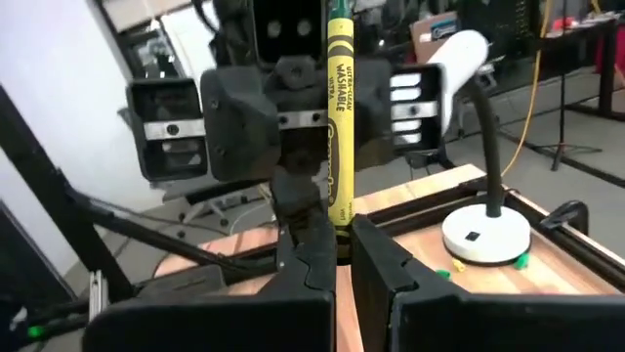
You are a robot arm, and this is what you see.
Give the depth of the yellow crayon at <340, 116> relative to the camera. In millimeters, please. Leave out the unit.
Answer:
102
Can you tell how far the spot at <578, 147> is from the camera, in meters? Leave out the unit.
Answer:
2.211
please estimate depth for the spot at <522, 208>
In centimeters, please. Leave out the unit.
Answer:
52.9
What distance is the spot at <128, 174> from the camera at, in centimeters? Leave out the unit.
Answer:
317.8
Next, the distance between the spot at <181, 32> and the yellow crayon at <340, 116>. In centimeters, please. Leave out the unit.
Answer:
310.7
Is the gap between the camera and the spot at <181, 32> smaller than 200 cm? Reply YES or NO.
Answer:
NO.
